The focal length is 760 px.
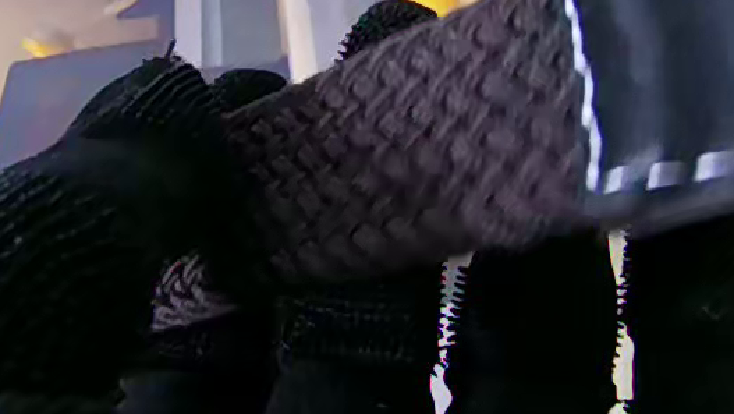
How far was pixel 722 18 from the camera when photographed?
0.07 m

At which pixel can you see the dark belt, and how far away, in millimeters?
(417, 130), 89 millimeters

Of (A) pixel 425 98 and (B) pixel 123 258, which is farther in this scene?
(A) pixel 425 98

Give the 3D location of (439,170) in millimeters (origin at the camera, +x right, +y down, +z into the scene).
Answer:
(8, -4, 89)

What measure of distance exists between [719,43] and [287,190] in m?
0.05

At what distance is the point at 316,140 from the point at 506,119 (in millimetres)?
24

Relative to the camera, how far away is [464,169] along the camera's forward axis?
8.7cm

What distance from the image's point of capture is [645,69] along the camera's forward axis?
76 millimetres

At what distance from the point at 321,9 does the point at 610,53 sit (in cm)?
66.5

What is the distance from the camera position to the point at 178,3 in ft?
2.37

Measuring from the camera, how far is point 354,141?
3.66 inches

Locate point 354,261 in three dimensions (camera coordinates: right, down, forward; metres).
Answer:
(-0.002, 0.007, 0.096)

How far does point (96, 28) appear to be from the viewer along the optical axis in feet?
2.30

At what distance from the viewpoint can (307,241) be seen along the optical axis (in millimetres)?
98

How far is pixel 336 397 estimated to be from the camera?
0.11 m

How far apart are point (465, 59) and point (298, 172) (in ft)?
0.09
